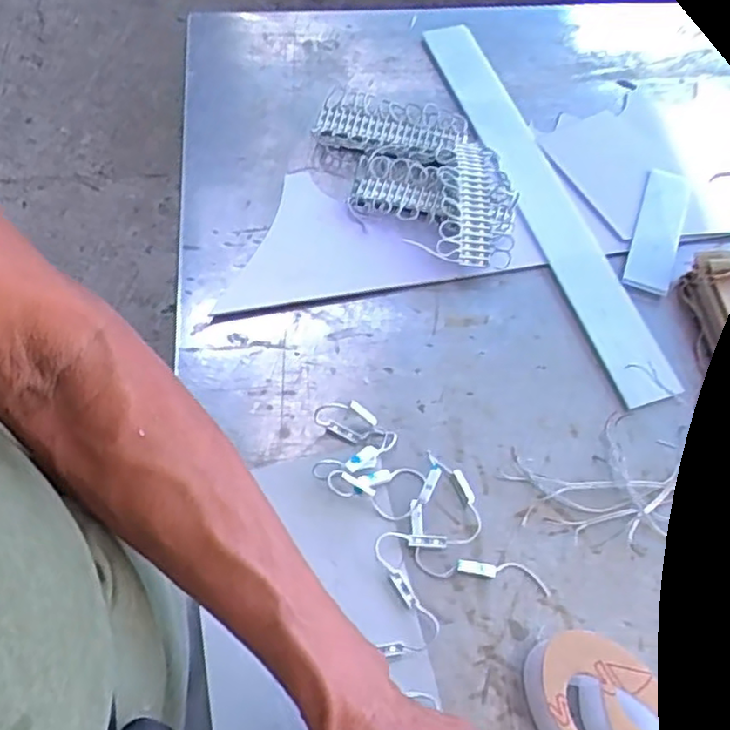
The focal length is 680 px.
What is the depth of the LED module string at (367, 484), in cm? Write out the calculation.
Opposite edges: (323, 404), (425, 650)
Actual size ≈ 18.4 cm
Apparent size = √((425 − 323)² + (650 − 404)²) = 266 px
Depth = focal length × actual size / apparent size = 680 × 18.4 / 266 = 47.0 cm
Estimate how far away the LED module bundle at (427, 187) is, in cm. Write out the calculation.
Opposite edges: (317, 116), (514, 224)
Actual size ≈ 20.2 cm
Apparent size = √((514 − 317)² + (224 − 116)²) = 225 px
Depth = focal length × actual size / apparent size = 680 × 20.2 / 225 = 61.0 cm
